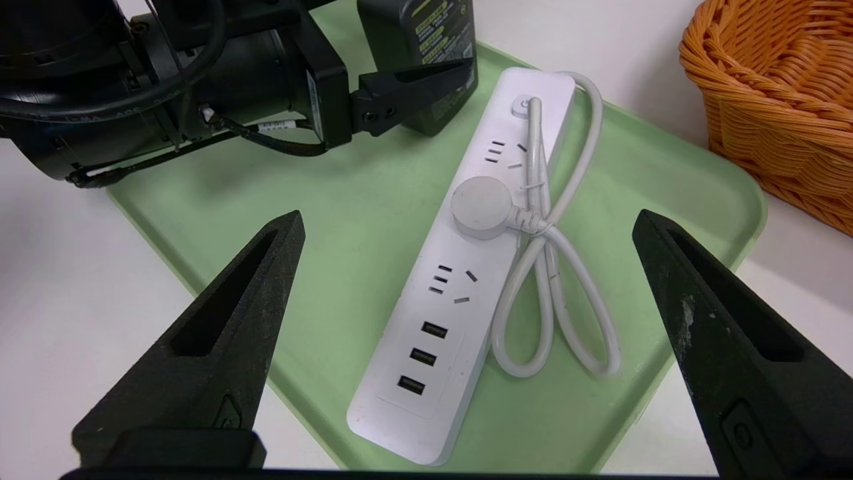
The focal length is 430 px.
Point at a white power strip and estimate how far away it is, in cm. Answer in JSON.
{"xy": [416, 389], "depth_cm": 20.2}
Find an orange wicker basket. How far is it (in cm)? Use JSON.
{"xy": [765, 49], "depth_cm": 26.8}
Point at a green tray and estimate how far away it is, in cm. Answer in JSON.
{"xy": [549, 421], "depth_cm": 21.4}
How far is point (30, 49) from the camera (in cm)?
15.8
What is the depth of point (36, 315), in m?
0.288
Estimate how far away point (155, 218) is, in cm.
31.0
